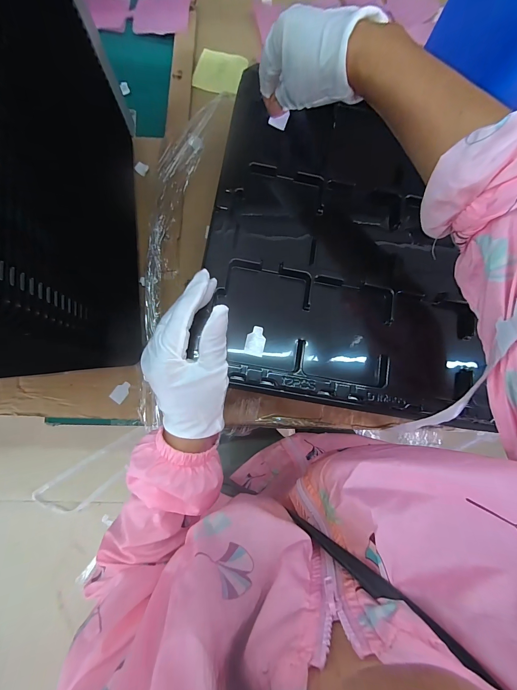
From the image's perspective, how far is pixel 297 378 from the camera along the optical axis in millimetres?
260

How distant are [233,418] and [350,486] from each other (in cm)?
17.7

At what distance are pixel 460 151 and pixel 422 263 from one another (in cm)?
15.8

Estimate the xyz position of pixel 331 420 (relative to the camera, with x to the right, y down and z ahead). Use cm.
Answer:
(9.6, 10.1, 38.5)

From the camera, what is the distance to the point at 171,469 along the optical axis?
0.253m

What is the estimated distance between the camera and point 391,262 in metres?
0.361

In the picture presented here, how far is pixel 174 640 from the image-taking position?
16.4 centimetres

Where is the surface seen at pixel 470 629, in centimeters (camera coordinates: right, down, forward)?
(10.0, 13.4, 13.5)

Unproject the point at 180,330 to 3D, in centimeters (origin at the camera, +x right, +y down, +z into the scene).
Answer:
(-6.1, -1.1, 22.5)

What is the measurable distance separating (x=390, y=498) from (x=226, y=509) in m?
0.146

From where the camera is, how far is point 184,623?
17.1cm

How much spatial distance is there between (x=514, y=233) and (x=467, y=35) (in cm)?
35.6

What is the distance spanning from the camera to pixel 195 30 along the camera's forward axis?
0.472 metres

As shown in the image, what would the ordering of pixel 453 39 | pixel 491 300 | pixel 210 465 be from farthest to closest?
pixel 453 39 → pixel 210 465 → pixel 491 300

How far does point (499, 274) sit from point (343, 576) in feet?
0.757

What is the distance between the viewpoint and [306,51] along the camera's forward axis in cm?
23.9

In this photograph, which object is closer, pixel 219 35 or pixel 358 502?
pixel 358 502

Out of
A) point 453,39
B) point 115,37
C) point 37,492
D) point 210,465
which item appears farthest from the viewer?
point 37,492

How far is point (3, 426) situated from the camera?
43.73 inches

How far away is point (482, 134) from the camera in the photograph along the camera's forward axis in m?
0.186

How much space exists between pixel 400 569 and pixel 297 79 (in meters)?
0.380

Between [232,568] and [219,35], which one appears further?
[219,35]
